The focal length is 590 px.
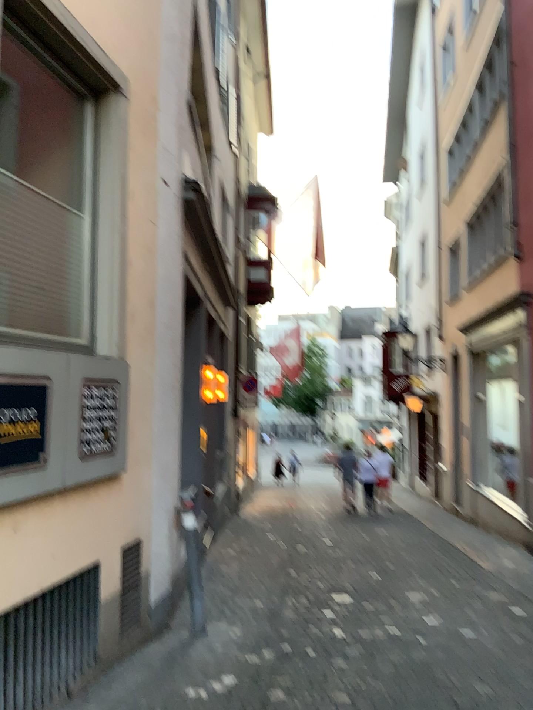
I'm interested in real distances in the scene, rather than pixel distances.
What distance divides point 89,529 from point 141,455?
0.78 meters

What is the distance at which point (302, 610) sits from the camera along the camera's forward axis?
480cm

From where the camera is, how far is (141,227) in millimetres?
4129

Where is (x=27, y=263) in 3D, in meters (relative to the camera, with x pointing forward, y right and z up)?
(3.11, -1.25, 0.44)

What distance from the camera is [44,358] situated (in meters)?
2.95

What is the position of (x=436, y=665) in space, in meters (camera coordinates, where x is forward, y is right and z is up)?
(3.84, 1.11, -2.07)

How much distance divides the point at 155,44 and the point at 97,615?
12.7 ft

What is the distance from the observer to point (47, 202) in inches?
130

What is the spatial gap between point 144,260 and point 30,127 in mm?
1116

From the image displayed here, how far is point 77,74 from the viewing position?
3631 millimetres

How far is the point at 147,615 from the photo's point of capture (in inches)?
160

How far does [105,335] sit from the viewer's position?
3.66 meters

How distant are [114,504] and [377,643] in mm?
2147

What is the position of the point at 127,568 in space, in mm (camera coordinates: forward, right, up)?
(3838, -894, -1438)

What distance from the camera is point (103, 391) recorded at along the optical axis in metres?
3.41

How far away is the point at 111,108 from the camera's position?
12.6ft

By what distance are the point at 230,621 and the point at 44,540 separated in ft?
7.12
